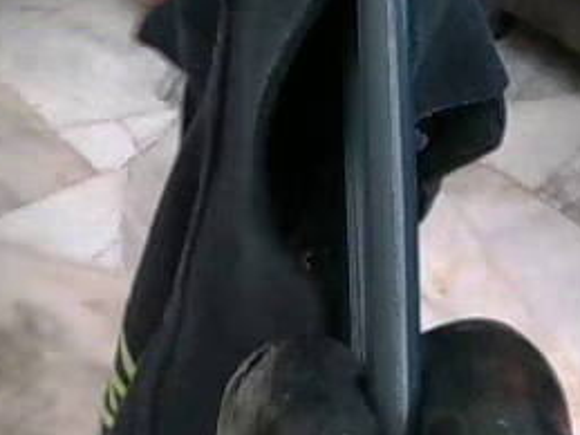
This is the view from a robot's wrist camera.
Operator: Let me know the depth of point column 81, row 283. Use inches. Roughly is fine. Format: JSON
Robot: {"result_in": 42}
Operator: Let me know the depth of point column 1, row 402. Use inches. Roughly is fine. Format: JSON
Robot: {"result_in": 38}
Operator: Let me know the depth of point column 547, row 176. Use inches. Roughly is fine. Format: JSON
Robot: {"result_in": 49}
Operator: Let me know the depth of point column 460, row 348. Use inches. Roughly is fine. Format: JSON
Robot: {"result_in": 3}
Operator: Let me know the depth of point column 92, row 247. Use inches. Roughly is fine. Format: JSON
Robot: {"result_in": 44}
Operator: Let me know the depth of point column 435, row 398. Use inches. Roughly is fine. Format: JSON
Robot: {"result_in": 3}
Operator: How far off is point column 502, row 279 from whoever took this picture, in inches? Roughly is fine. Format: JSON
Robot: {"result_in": 44}
